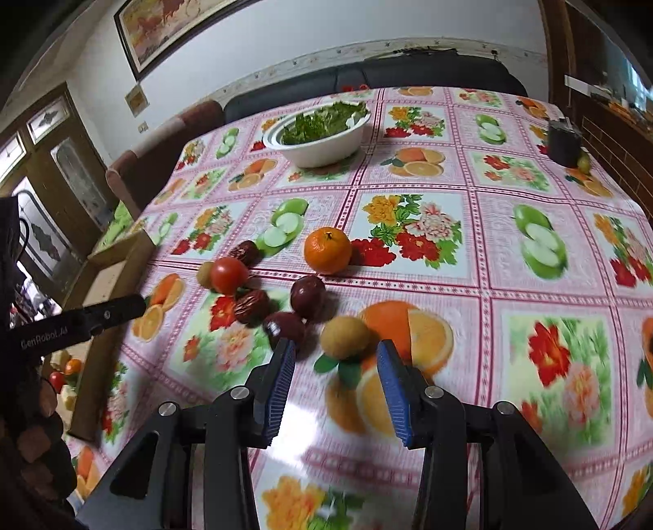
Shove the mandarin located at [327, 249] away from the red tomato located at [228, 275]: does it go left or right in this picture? Right.
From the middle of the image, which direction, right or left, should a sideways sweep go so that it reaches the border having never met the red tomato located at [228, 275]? Right.
